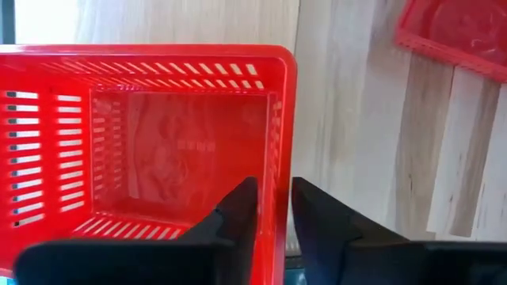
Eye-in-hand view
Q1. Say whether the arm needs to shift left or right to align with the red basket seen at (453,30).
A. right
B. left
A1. A.

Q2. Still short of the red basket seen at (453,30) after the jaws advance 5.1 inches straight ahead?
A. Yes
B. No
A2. A.

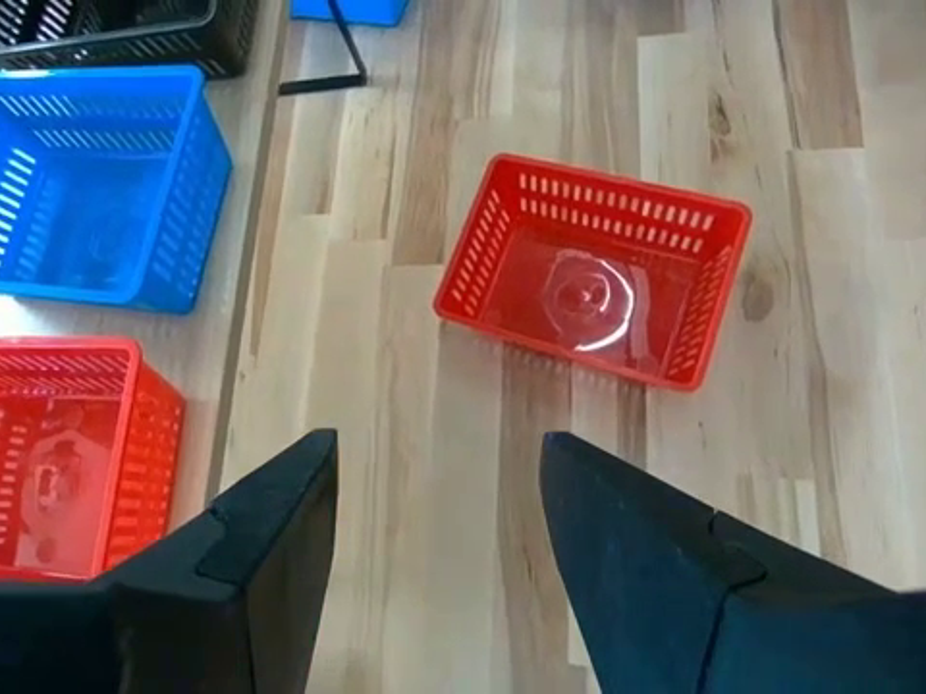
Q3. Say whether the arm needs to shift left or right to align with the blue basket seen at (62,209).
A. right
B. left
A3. B.

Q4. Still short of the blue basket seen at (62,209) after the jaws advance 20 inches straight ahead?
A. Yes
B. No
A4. B.

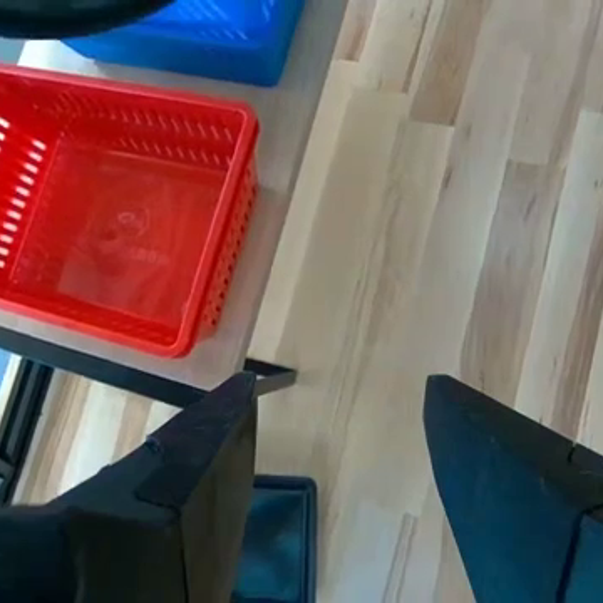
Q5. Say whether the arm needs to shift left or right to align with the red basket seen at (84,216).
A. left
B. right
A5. A.

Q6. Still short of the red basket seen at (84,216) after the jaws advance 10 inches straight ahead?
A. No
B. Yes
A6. A.

